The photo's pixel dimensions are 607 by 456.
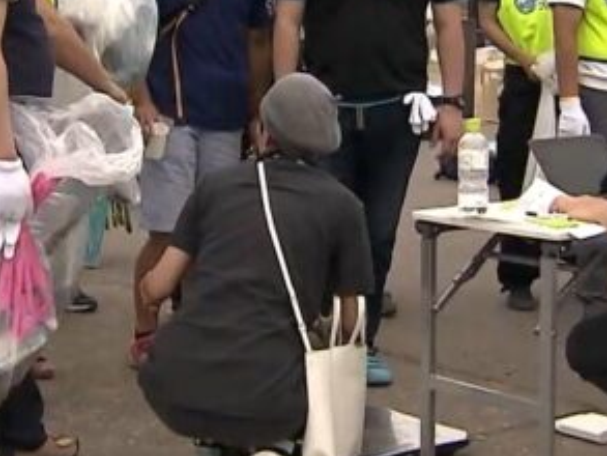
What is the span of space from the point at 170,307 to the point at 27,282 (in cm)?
228

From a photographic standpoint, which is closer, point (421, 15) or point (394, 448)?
point (394, 448)

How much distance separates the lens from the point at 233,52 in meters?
5.26

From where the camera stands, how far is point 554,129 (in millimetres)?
6003

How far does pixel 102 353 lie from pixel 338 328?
2.07 meters

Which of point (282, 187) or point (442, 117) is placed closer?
point (282, 187)

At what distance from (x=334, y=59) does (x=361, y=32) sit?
5.3 inches

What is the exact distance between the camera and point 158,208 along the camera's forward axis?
5.23m

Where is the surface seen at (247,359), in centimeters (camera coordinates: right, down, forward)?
(-14, 33, 374)

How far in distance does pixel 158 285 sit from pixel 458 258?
147 inches

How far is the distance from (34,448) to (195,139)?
1.45 metres

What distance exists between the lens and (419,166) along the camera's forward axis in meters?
10.7

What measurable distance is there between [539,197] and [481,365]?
5.35 ft

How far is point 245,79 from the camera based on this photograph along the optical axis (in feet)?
17.4

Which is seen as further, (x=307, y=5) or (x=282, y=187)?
(x=307, y=5)

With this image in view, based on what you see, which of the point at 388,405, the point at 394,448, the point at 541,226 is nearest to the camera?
the point at 541,226

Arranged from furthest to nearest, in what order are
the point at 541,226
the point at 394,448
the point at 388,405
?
the point at 388,405
the point at 394,448
the point at 541,226

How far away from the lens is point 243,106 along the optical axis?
5.30 metres

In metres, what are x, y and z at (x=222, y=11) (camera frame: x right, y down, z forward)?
(-0.29, -0.77, 5.25)

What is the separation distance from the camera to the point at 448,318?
243 inches

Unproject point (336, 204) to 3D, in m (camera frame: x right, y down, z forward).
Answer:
(0.09, -0.06, 3.85)

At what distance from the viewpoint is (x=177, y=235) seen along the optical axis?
155 inches

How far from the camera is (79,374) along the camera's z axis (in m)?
5.40
